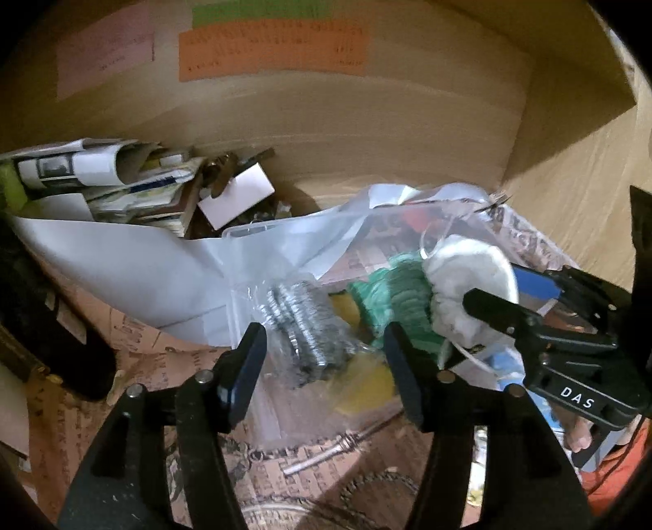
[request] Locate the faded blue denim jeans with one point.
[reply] This photo doesn't show any faded blue denim jeans.
[request] What's the straight distance from pixel column 400, row 259 over to pixel column 310, row 255 (inches)? Roughly is fine. Reply in plain English.
[reply] About 4 inches apart.
[request] How far back from the lens is the green cloth (inches)? Roughly is fine. Reply in plain English.
[reply] The green cloth sits about 7 inches away.
[request] Estimate how far from the lens pixel column 340, row 230 is. Measure in inches. Roughly is fine. Reply in plain English.
[reply] Roughly 11 inches.
